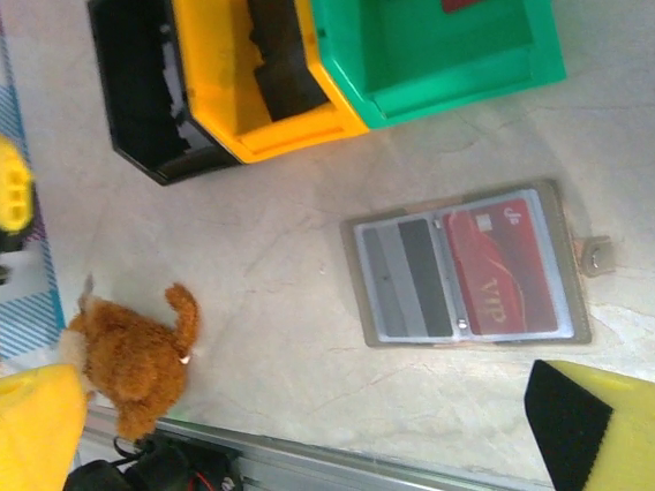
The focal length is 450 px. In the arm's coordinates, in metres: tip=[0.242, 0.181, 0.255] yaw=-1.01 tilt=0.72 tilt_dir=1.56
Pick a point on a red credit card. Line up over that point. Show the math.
Red credit card: pixel (507, 267)
Going straight down, the gripper lands at: (529, 240)
Error right in the picture ≈ -0.012 m
Error up in the picture ≈ -0.019 m
Picture right, in the arm's axes = (cos(yaw), sin(yaw)) = (cos(-1.01), sin(-1.01)) = (0.532, -0.847)
Picture up, in the arm's axes = (-sin(yaw), cos(yaw)) = (0.847, 0.532)
Move = error right × picture right + error up × picture up = -0.012 × (0.532, -0.847) + (-0.019) × (0.847, 0.532) = (-0.022, 0.000) m
New position = tip + move = (0.242, 0.181) + (-0.022, 0.000) = (0.220, 0.181) m
Length of the move = √((-0.022)² + 0.000²) = 0.022 m
Lined up to begin with (within 0.02 m)? 0.022 ≥ 0.02, so no
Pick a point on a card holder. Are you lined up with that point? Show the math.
Card holder: pixel (465, 266)
Going straight down, the gripper lands at: (529, 240)
Error right in the picture ≈ -0.039 m
Error up in the picture ≈ -0.022 m
Picture right, in the arm's axes = (cos(yaw), sin(yaw)) = (cos(-1.01), sin(-1.01)) = (0.532, -0.847)
Picture up, in the arm's axes = (-sin(yaw), cos(yaw)) = (0.847, 0.532)
Move = error right × picture right + error up × picture up = -0.039 × (0.532, -0.847) + (-0.022) × (0.847, 0.532) = (-0.039, 0.021) m
New position = tip + move = (0.242, 0.181) + (-0.039, 0.021) = (0.203, 0.202) m
Length of the move = √((-0.039)² + 0.021²) = 0.044 m
Lined up (within 0.02 m)? 0.044 ≥ 0.02, so no
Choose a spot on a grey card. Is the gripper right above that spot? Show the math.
Grey card: pixel (407, 279)
Going straight down, the gripper lands at: (529, 240)
Error right in the picture ≈ -0.080 m
Error up in the picture ≈ -0.036 m
Picture right, in the arm's axes = (cos(yaw), sin(yaw)) = (cos(-1.01), sin(-1.01)) = (0.532, -0.847)
Picture up, in the arm's axes = (-sin(yaw), cos(yaw)) = (0.847, 0.532)
Move = error right × picture right + error up × picture up = -0.080 × (0.532, -0.847) + (-0.036) × (0.847, 0.532) = (-0.073, 0.049) m
New position = tip + move = (0.242, 0.181) + (-0.073, 0.049) = (0.169, 0.230) m
Length of the move = √((-0.073)² + 0.049²) = 0.088 m
Lined up (within 0.02 m)? 0.088 ≥ 0.02, so no
